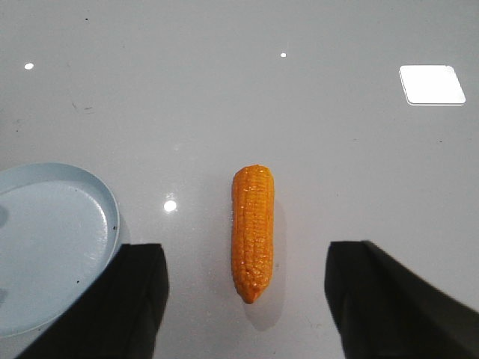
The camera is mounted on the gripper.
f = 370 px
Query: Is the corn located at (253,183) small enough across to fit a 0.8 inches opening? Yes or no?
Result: No
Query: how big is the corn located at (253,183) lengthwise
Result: 5.2 inches
